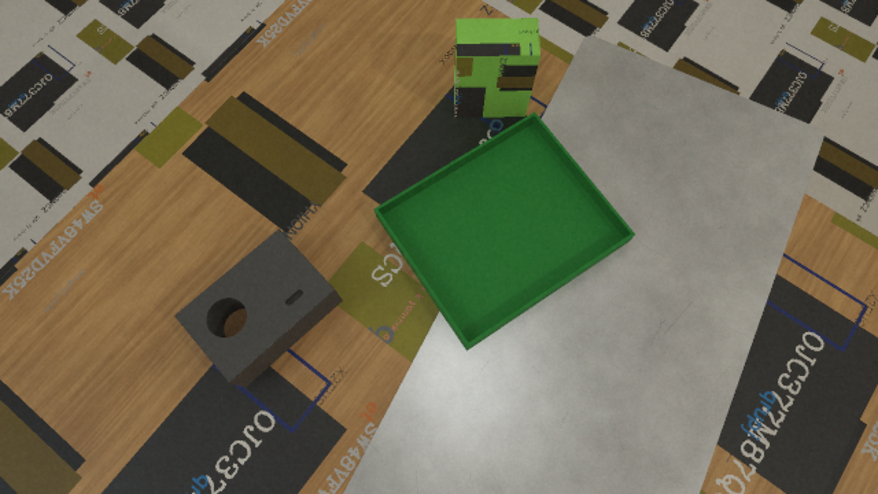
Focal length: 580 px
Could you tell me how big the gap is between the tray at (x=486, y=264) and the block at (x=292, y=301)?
~2.1 in
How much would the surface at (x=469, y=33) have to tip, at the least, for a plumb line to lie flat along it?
~90 deg
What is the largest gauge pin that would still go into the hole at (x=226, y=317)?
~1.0 in
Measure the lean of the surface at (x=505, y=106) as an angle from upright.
~0 deg
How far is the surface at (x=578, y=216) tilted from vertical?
~90 deg
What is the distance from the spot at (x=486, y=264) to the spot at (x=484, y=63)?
~5.4 in
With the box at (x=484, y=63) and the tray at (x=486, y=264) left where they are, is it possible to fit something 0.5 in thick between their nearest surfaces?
no
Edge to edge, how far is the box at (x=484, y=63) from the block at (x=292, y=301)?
~6.3 in
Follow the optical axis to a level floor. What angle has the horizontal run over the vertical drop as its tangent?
~19 deg
